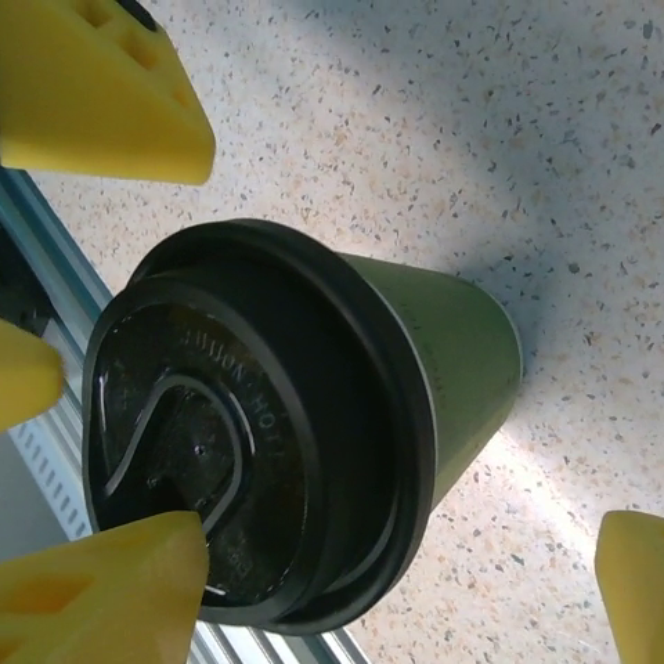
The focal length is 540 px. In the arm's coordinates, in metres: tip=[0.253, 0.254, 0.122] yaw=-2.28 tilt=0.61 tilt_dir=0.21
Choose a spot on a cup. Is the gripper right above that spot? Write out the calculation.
Cup: pixel (466, 360)
Where the gripper would land: (409, 530)
Gap right in the picture ≈ -0.007 m, after correcting for the viewing angle (in raw pixels, the point is right of the landing spot)
Gap up in the picture ≈ 0.024 m
Picture right, in the arm's axes = (cos(yaw), sin(yaw)) = (cos(-2.28), sin(-2.28)) = (-0.651, -0.759)
Picture up, in the arm's axes = (-sin(yaw), cos(yaw)) = (0.759, -0.651)
Move = gap right × picture right + gap up × picture up = -0.007 × (-0.651, -0.759) + 0.024 × (0.759, -0.651) = (0.023, -0.010) m
Target = tip + move = (0.253, 0.254) + (0.023, -0.010) = (0.276, 0.244) m
Distance to move = √(0.023² + (-0.010)²) = 0.025 m
Lined up (within 0.02 m)? 0.025 ≥ 0.02, so no
